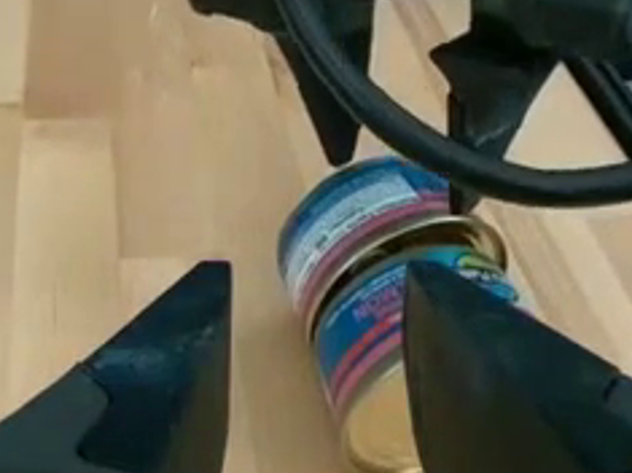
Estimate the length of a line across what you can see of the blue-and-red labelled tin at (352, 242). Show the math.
Physical span ~ 6.7 cm
Opposite edges: (281, 270), (447, 206)
Apparent span = sqrt((447 - 281)**2 + (270 - 206)**2) = 178 px
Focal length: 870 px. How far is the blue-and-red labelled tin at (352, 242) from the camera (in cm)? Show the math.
Depth = focal length * physical span / apparent span = 870 * 6.7 / 178 = 32.7 cm
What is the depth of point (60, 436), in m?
0.063
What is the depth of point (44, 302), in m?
0.372
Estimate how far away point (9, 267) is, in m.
0.384
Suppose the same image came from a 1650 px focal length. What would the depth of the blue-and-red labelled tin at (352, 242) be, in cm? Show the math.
Depth = focal length * physical span / apparent span = 1650 * 6.7 / 178 = 62.1 cm
